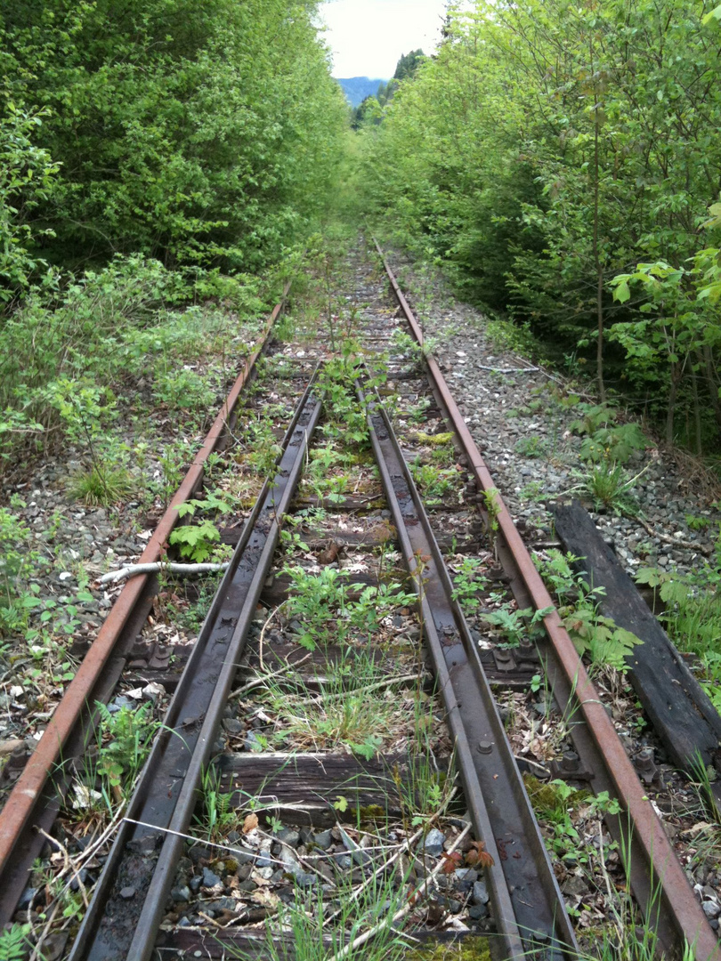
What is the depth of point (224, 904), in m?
2.209
